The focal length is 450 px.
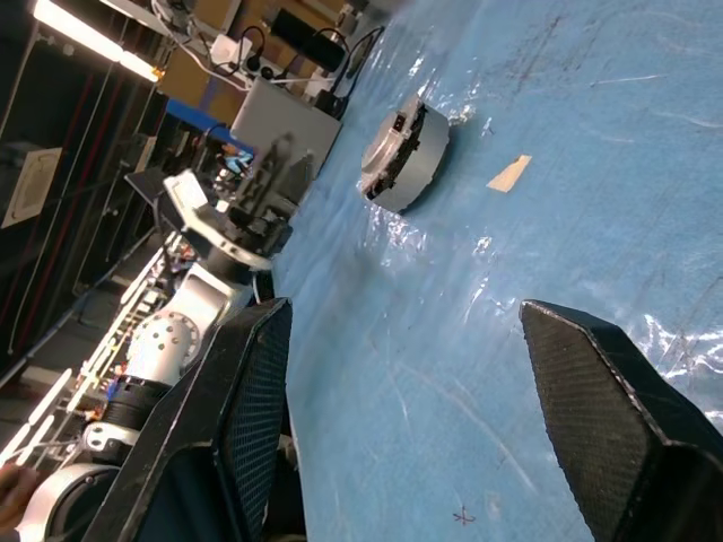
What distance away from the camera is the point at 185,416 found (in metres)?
0.065

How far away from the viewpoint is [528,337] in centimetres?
10.1

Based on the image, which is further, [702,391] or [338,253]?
[338,253]

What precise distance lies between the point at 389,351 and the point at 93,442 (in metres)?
0.264

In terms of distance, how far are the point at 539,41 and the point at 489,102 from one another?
5.1cm

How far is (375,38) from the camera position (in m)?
0.898

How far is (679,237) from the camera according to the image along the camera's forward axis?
0.508 ft

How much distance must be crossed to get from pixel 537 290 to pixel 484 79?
9.09 inches

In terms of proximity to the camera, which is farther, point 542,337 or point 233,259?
point 233,259

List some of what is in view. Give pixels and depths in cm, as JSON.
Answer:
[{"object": "housing", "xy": [403, 156], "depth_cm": 34.0}]

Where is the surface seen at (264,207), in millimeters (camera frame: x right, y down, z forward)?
(-77, -57, 380)

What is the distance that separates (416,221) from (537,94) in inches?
4.90

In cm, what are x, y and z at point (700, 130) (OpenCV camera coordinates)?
(12.9, -5.4, 16.5)

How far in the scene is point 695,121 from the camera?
169 mm

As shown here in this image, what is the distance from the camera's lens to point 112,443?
0.372 meters

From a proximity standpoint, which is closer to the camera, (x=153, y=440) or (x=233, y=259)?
(x=153, y=440)

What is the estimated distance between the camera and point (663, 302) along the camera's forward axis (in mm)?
151

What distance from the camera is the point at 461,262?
273 mm
